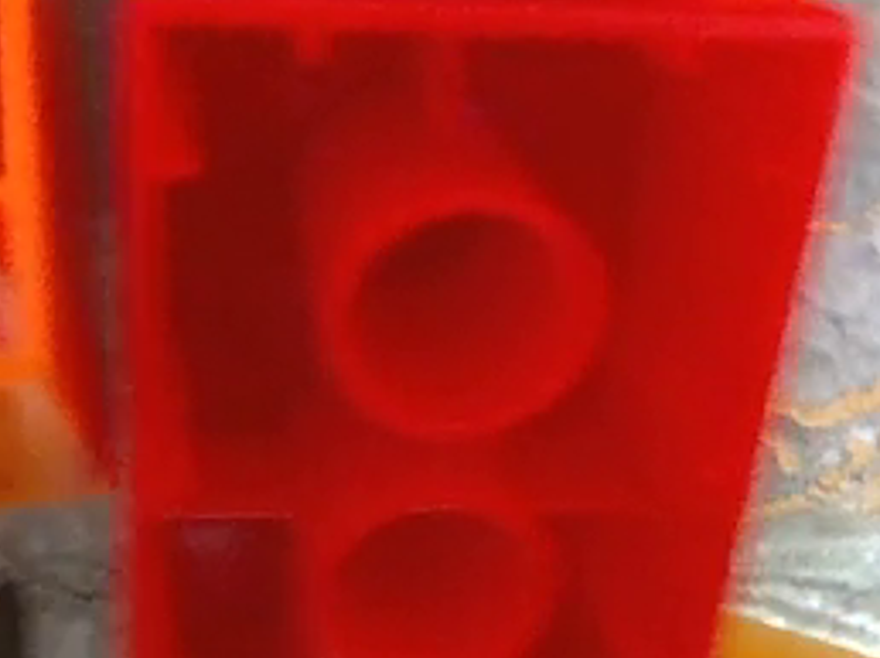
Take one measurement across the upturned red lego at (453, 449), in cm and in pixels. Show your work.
Real size: about 2.8 cm
Endpoints: (128, 447), (755, 452)
Size in the image = sqrt((755 - 128)^2 + (452 - 447)^2) = 627 px
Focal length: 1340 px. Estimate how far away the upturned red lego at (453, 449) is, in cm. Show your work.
Depth = focal length * real size / size in the image = 1340 * 2.8 / 627 = 6.0 cm
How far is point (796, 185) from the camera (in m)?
0.056
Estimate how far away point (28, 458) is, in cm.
6.7
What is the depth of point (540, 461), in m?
0.066
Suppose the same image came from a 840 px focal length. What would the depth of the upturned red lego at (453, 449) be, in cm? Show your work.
Depth = focal length * real size / size in the image = 840 * 2.8 / 627 = 3.8 cm
